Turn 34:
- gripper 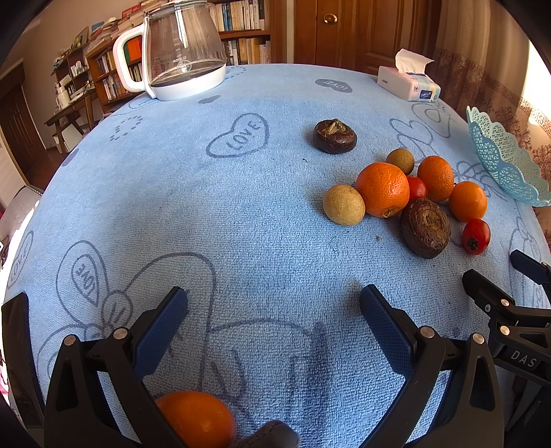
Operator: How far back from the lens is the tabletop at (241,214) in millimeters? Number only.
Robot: 140
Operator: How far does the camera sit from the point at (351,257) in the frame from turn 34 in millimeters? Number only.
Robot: 121
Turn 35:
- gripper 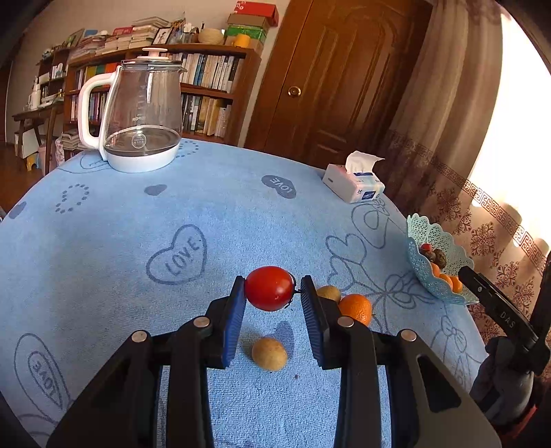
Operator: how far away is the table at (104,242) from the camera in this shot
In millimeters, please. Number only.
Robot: 169
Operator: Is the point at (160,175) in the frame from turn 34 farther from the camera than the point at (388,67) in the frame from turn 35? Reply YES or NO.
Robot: NO
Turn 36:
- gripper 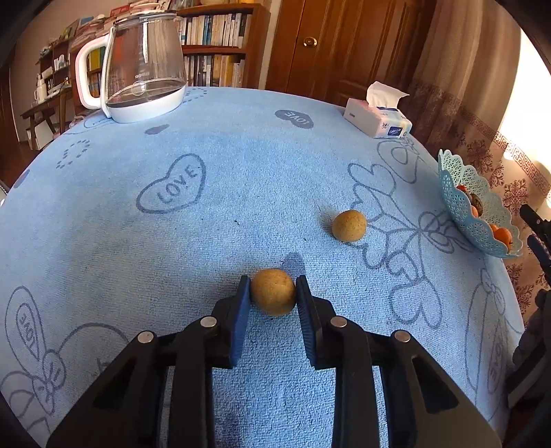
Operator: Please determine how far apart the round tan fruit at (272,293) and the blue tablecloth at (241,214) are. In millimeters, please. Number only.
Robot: 78
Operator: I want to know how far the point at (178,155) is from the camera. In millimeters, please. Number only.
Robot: 197
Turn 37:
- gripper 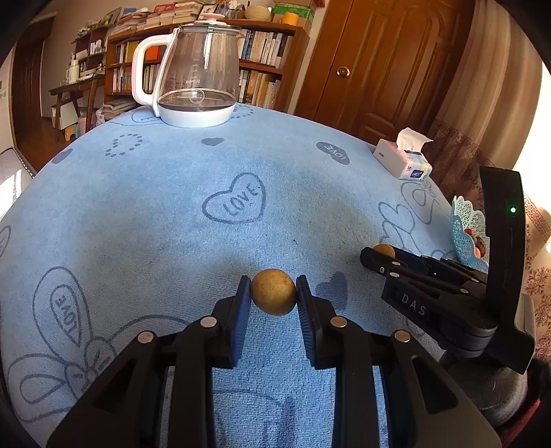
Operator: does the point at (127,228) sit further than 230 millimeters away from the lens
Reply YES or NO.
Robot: NO
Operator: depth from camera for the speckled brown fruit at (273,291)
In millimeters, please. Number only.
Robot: 105
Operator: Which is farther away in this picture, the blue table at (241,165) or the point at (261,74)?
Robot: point at (261,74)
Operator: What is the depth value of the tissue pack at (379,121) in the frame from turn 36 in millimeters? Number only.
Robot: 304
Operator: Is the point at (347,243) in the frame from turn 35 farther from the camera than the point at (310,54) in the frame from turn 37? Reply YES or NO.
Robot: NO
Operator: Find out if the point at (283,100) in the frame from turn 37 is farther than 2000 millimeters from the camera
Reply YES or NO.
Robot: NO
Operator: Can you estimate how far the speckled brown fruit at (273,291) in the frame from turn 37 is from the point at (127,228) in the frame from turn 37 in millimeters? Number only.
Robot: 136
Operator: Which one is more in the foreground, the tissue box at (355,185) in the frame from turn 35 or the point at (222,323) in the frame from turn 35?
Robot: point at (222,323) in the frame from turn 35
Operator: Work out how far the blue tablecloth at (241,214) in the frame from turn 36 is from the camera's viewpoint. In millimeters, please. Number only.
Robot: 164
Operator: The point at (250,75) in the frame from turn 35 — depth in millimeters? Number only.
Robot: 928
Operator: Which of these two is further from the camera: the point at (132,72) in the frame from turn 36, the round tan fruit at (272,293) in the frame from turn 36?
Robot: point at (132,72) in the frame from turn 36
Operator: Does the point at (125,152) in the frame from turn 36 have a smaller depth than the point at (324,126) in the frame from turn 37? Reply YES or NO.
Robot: YES
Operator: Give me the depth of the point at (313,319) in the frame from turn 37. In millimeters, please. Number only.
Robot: 80
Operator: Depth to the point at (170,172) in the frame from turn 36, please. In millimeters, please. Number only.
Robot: 180
